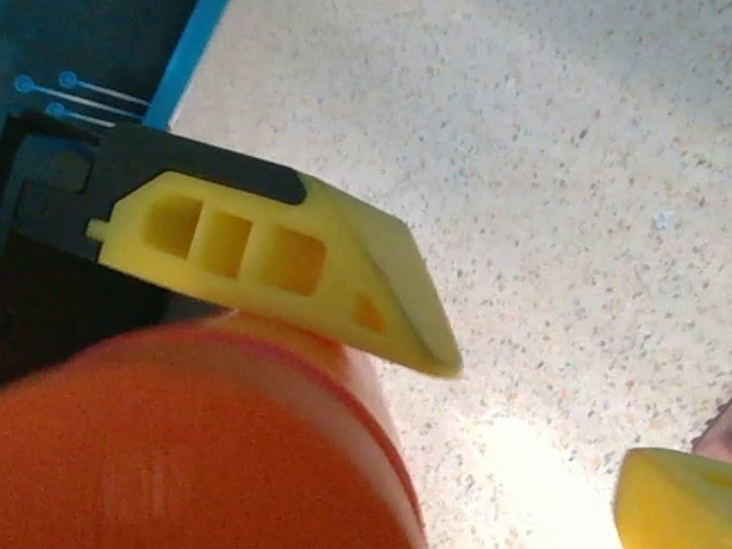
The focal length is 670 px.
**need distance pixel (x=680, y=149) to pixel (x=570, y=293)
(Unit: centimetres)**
8.8

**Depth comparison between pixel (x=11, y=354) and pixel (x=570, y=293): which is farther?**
pixel (x=570, y=293)

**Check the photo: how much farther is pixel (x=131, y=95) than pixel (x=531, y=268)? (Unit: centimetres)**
33.4

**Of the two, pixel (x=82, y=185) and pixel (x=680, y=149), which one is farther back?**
pixel (x=680, y=149)

